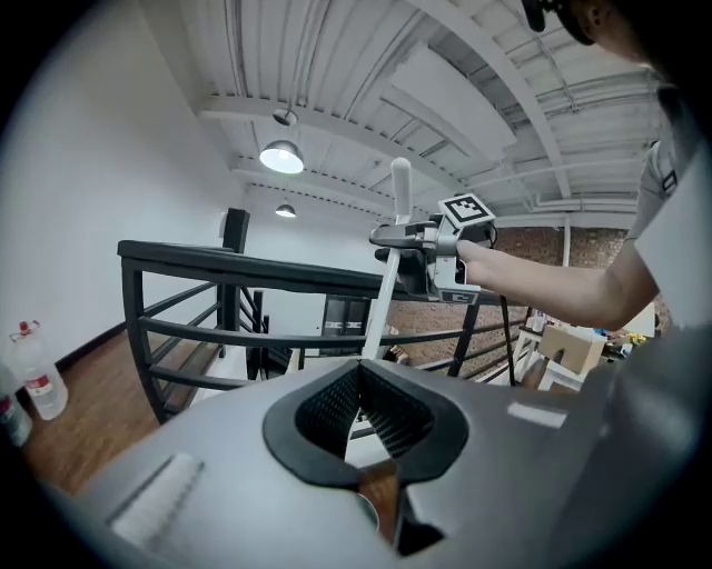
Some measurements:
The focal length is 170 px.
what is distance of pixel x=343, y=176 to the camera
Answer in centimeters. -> Roughly 362.9 centimeters.
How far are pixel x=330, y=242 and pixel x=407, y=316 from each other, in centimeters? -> Roughly 369.4 centimeters.
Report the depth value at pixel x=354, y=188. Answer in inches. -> Roughly 157.4 inches.
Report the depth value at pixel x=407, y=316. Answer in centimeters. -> Roughly 561.2 centimeters.
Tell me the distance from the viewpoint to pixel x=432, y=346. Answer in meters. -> Roughly 4.451 meters.
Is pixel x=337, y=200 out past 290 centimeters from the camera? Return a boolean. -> True
